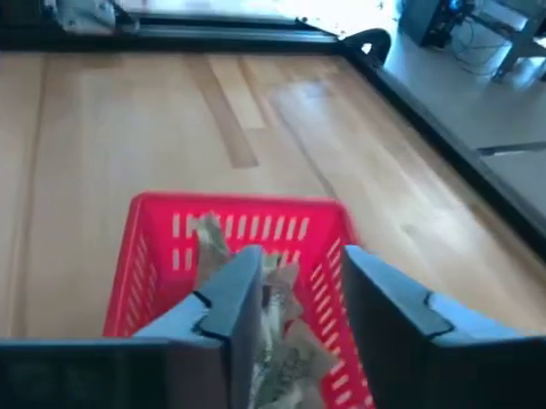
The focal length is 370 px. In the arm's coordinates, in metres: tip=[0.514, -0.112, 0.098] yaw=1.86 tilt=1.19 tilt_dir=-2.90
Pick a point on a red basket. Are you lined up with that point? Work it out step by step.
Red basket: pixel (297, 227)
Where the gripper would land if lowered vertically: (279, 365)
Gap right in the image ≈ 0.010 m
Gap up in the image ≈ 0.075 m
Image right, in the arm's axes = (cos(yaw), sin(yaw)) = (cos(1.86), sin(1.86)) = (-0.285, 0.958)
Image up, in the arm's axes = (-sin(yaw), cos(yaw)) = (-0.958, -0.285)
Move = gap right * image right + gap up * image up = 0.010 * (-0.285, 0.958) + 0.075 * (-0.958, -0.285) = (-0.075, -0.012) m
New position = tip + move = (0.514, -0.112) + (-0.075, -0.012) = (0.439, -0.124) m
Distance to move = sqrt((-0.075)^2 + (-0.012)^2) = 0.076 m
Lined up (within 0.02 m)? 0.076 >= 0.02, so no
